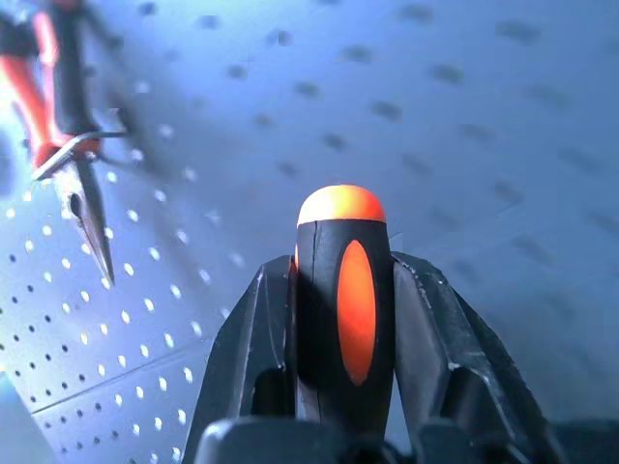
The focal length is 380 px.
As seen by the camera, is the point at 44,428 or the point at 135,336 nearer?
the point at 135,336

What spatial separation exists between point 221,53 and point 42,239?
171 mm

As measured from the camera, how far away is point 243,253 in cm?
17.9

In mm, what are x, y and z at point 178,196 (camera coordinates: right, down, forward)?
(-63, -18, 185)

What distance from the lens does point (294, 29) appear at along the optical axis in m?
0.144

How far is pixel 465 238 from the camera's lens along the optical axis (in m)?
0.140

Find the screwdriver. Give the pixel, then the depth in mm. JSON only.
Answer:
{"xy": [341, 289], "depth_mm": 81}

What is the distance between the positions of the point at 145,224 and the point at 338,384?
0.153m

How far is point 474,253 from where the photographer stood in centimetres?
14.0

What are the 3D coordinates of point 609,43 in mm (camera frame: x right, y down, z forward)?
(88, -56, 108)

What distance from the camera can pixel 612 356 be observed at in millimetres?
132

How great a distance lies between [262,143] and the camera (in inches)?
6.31

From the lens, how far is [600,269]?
0.126 metres

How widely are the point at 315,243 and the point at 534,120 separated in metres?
0.089

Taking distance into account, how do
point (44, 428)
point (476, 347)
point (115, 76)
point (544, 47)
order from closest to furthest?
point (476, 347)
point (544, 47)
point (115, 76)
point (44, 428)

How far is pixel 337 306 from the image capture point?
3.18 inches
